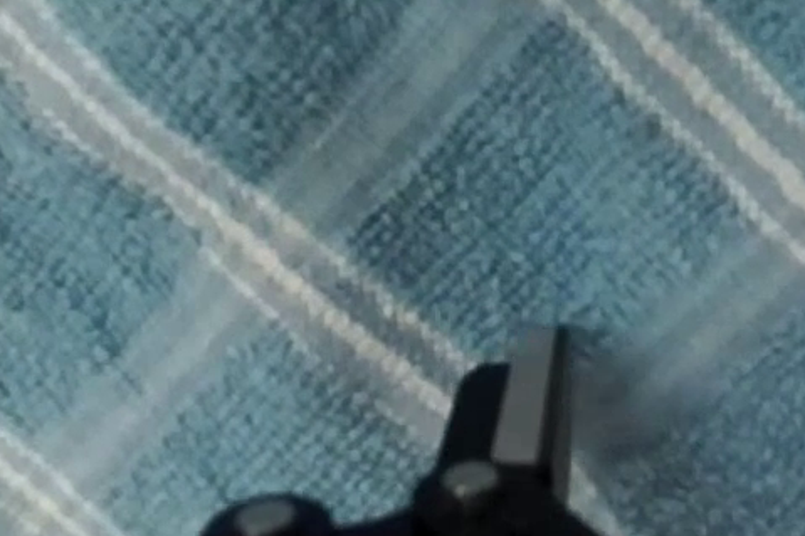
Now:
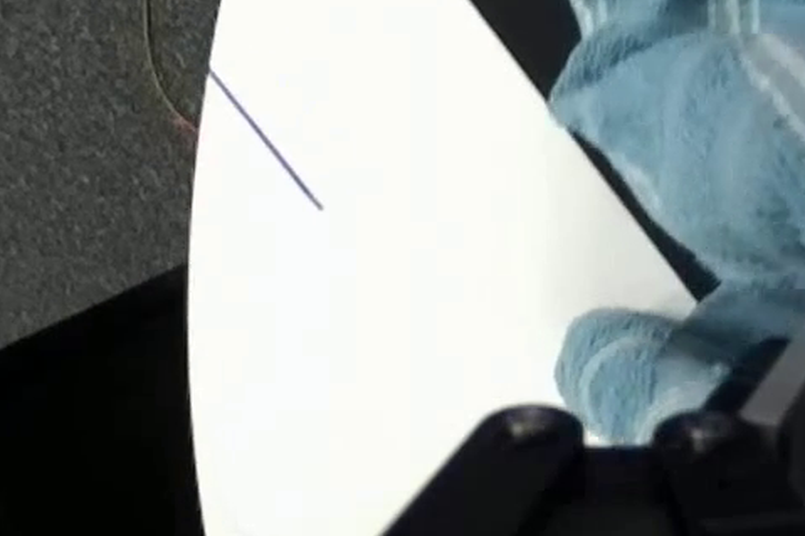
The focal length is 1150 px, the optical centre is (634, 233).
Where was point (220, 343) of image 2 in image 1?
out of view
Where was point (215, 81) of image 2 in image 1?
out of view
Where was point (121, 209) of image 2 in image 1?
out of view
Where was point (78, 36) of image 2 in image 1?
out of view
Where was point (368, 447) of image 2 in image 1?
out of view
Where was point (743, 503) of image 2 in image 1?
on the gripper
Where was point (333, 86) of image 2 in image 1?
out of view
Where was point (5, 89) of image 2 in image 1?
out of view
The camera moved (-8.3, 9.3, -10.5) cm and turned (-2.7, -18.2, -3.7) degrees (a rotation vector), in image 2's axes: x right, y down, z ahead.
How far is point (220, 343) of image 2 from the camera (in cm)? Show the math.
Match in image 1: out of view, so can't triangulate
Depth: about 45.9 cm
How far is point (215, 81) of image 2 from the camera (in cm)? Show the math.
Match in image 1: out of view, so can't triangulate
Depth: about 41.2 cm
